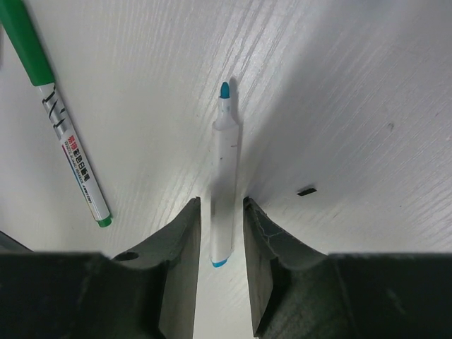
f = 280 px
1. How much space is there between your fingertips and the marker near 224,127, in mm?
About 43 mm.
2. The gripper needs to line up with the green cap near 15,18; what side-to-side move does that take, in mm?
Left 101 mm.
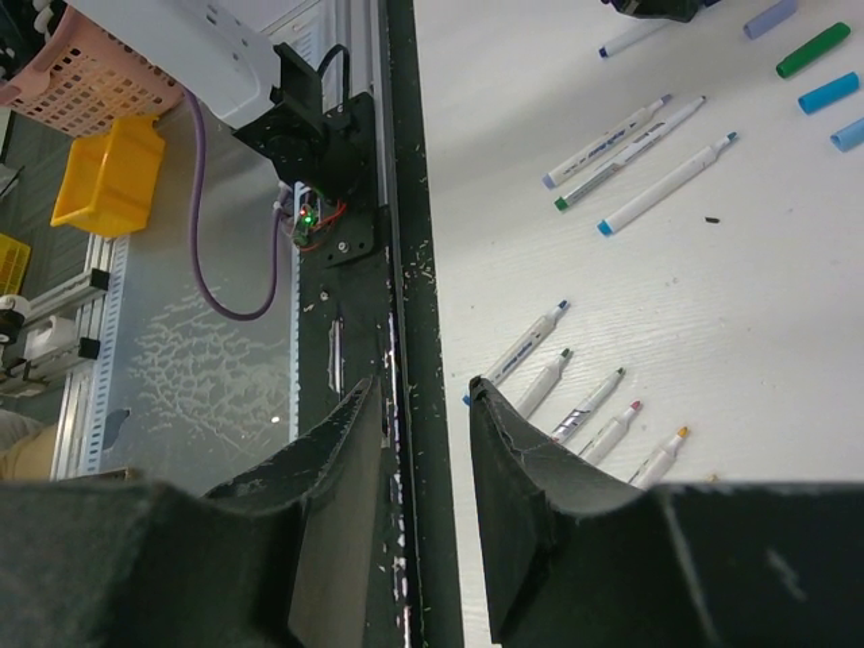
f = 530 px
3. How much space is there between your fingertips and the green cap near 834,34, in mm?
About 394 mm.
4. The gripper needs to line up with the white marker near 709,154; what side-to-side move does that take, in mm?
Right 198 mm.
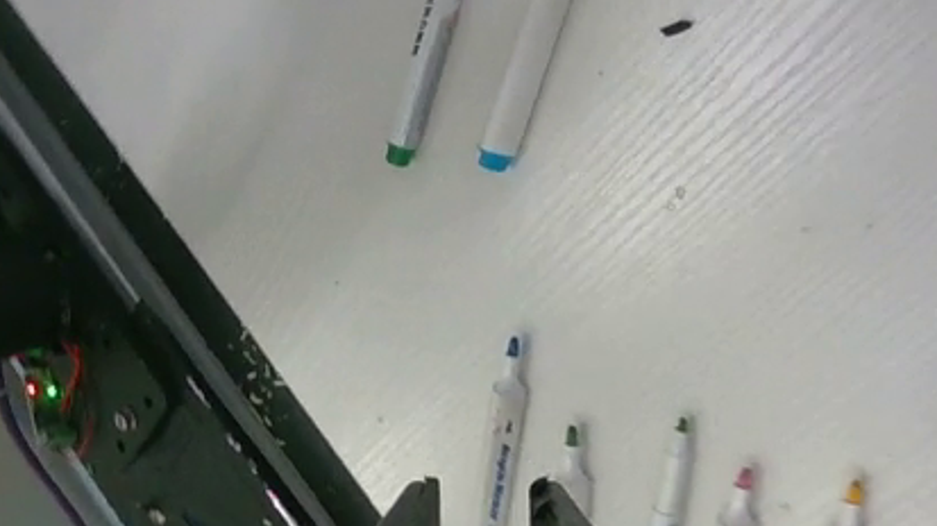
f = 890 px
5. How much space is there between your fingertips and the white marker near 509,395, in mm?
About 175 mm.
